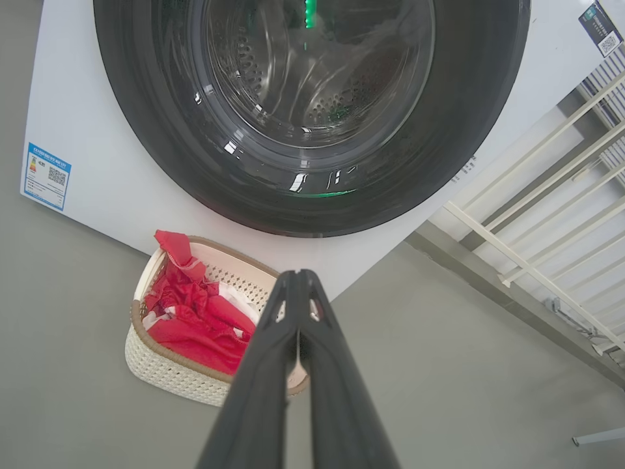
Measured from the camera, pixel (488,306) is 167 cm away.
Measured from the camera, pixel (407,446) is 70 cm away.
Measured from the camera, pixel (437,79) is 40 cm away.
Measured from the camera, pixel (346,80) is 44 cm away.
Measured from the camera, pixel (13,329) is 41 cm away.
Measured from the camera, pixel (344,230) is 50 cm away.
